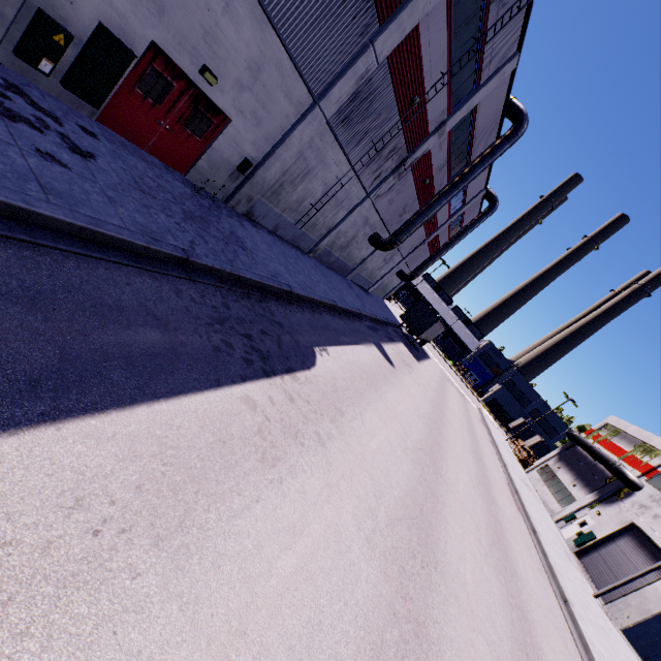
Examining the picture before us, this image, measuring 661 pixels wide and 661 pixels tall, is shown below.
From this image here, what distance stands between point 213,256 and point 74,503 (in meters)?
6.43

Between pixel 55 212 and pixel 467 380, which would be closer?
pixel 55 212

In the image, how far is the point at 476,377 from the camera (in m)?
76.8

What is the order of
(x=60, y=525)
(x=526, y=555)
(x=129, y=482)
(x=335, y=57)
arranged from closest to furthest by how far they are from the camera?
1. (x=60, y=525)
2. (x=129, y=482)
3. (x=335, y=57)
4. (x=526, y=555)

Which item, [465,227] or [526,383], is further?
[526,383]

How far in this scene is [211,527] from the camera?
12.2 ft

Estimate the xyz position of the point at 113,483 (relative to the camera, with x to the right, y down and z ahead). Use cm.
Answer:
(-212, 149, 322)

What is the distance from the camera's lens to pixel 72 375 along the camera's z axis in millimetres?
3643

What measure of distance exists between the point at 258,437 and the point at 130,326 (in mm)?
2573

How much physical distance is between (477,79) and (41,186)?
19.8 m

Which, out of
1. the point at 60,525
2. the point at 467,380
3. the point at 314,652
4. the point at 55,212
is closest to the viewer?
the point at 60,525

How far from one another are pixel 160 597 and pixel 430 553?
632 centimetres

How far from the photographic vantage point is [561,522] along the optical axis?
27.3 m

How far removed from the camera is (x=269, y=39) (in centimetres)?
916

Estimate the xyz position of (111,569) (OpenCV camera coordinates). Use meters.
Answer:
(-1.84, 2.00, 2.76)

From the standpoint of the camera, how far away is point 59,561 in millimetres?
2551

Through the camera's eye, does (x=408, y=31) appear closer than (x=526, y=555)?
Yes

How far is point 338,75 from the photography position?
11.4 m

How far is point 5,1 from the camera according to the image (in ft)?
19.0

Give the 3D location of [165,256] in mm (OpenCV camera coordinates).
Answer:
(-3337, -1496, 6695)

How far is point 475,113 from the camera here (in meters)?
19.4

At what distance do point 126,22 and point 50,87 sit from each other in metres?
2.18

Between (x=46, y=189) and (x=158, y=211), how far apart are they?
2.69 m
